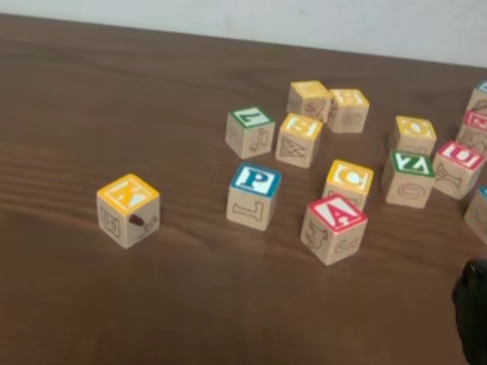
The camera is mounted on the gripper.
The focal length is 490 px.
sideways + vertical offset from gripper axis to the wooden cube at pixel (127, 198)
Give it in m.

left 0.06 / down 0.11

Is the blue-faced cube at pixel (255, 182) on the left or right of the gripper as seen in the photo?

right

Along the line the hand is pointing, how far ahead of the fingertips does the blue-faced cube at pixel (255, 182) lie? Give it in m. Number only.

0.21

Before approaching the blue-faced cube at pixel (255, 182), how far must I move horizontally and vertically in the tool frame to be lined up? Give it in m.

right 0.03 / down 0.11

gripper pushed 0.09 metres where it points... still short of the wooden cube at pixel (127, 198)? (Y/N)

Y

